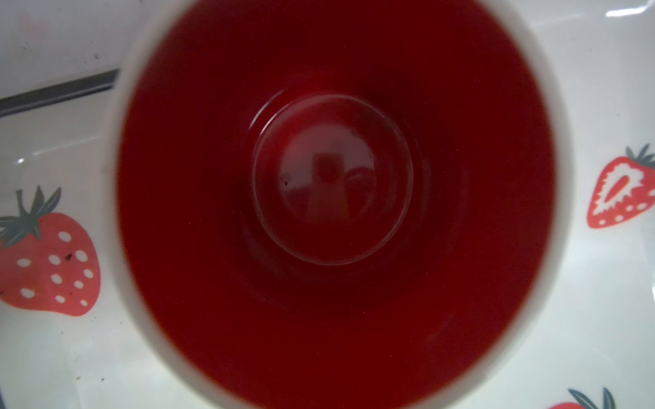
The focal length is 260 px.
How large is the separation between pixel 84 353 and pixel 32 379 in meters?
0.026

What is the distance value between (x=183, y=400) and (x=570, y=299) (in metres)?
0.212

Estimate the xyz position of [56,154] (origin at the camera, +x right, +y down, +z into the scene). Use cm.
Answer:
(-13.4, -2.3, 13.0)

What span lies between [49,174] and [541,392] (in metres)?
0.279

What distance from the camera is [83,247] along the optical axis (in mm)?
137

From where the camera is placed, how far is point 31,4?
12.7cm

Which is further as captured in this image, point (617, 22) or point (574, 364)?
point (574, 364)

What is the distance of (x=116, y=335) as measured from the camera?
0.467 ft

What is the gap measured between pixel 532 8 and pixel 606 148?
0.076m

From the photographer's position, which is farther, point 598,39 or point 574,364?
point 574,364

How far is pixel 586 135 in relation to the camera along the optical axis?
126mm

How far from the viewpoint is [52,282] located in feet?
0.456

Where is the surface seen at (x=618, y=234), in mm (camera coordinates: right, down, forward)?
(152, 14, 132)

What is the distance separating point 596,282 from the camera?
0.136 m

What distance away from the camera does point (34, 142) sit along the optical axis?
12.5 centimetres

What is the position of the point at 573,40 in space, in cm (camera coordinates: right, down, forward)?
(12.2, -7.6, 11.9)

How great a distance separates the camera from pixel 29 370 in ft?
0.464

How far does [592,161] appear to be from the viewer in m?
0.128

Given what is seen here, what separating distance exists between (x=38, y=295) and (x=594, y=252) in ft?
0.946

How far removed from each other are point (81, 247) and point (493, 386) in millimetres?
227
